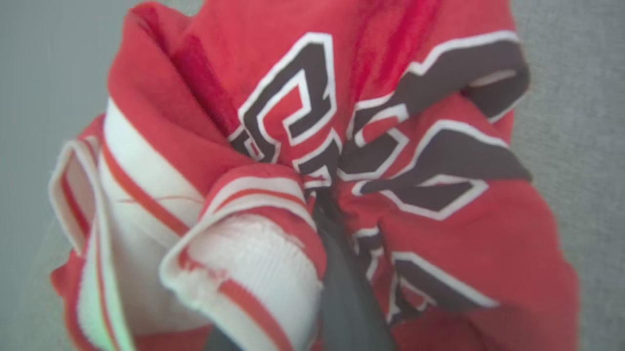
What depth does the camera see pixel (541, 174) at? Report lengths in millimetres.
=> 103 mm
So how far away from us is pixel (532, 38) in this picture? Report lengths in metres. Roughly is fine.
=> 0.12 m
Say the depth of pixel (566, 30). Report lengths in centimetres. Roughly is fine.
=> 12 cm
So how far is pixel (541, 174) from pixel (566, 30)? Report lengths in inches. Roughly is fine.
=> 3 in
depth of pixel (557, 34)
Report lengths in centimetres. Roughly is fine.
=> 12 cm
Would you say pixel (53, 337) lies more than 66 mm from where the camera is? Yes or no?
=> Yes
